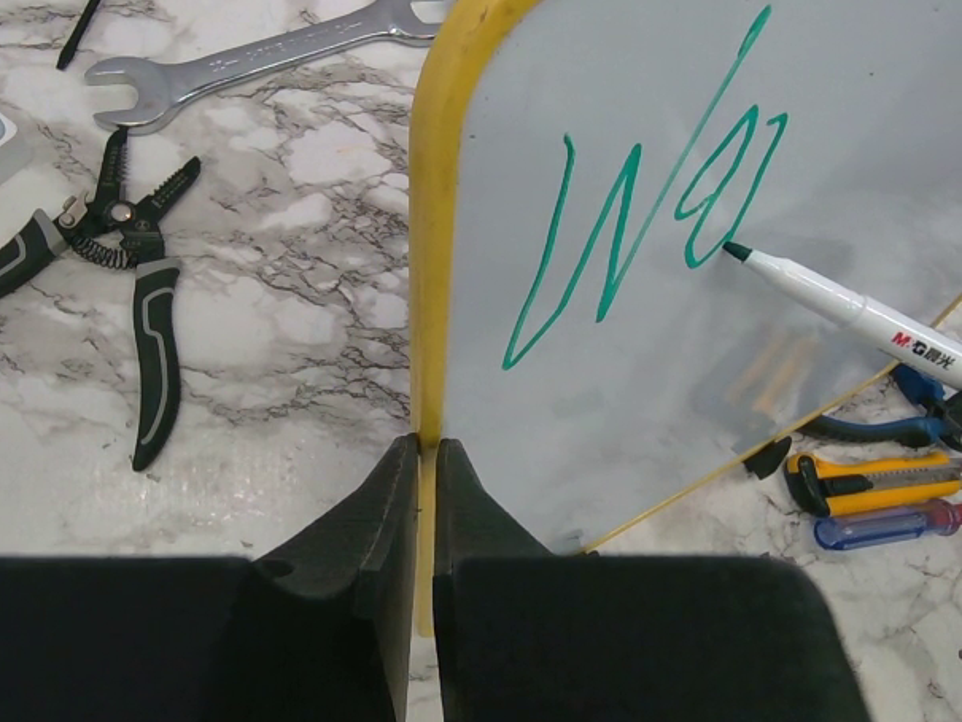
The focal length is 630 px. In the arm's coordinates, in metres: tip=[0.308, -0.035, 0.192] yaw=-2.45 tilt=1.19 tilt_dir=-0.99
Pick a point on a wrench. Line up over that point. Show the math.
Wrench: pixel (247, 64)
Spot straight below the gripper: (348, 512)
Offset right in the image: about -0.072 m
Offset up in the image: about 0.249 m
Image right, in the arm's axes = (cos(yaw), sin(yaw)) = (cos(-2.45), sin(-2.45)) = (-0.770, -0.638)
Image up, in the arm's axes = (-sin(yaw), cos(yaw)) = (0.638, -0.770)
Move = offset right * image right + offset up * image up = -0.072 * (-0.770, -0.638) + 0.249 * (0.638, -0.770) = (0.214, -0.146) m
New position = tip + move = (0.308, -0.035) + (0.214, -0.146) = (0.522, -0.181) m
Length of the move = sqrt(0.214^2 + (-0.146)^2) = 0.259 m
Lined up before the move (within 0.02 m)? 0.259 >= 0.02, so no
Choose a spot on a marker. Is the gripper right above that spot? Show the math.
Marker: pixel (835, 302)
Spot straight below the gripper: (348, 512)
Offset right in the image: about 0.093 m
Offset up in the image: about 0.034 m
Image right, in the arm's axes = (cos(yaw), sin(yaw)) = (cos(-2.45), sin(-2.45)) = (-0.770, -0.638)
Image up, in the arm's axes = (-sin(yaw), cos(yaw)) = (0.638, -0.770)
Move = offset right * image right + offset up * image up = 0.093 * (-0.770, -0.638) + 0.034 * (0.638, -0.770) = (-0.050, -0.086) m
New position = tip + move = (0.308, -0.035) + (-0.050, -0.086) = (0.258, -0.121) m
Length of the move = sqrt((-0.050)^2 + (-0.086)^2) = 0.099 m
Lined up (within 0.02 m)? 0.099 >= 0.02, so no
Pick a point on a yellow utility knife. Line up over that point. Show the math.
Yellow utility knife: pixel (867, 481)
Spot straight below the gripper: (348, 512)
Offset right in the image: about 0.310 m
Offset up in the image: about 0.022 m
Image right, in the arm's axes = (cos(yaw), sin(yaw)) = (cos(-2.45), sin(-2.45)) = (-0.770, -0.638)
Image up, in the arm's axes = (-sin(yaw), cos(yaw)) = (0.638, -0.770)
Move = offset right * image right + offset up * image up = 0.310 * (-0.770, -0.638) + 0.022 * (0.638, -0.770) = (-0.225, -0.215) m
New position = tip + move = (0.308, -0.035) + (-0.225, -0.215) = (0.083, -0.250) m
Length of the move = sqrt((-0.225)^2 + (-0.215)^2) = 0.311 m
Lined up before the move (within 0.02 m)? 0.311 >= 0.02, so no
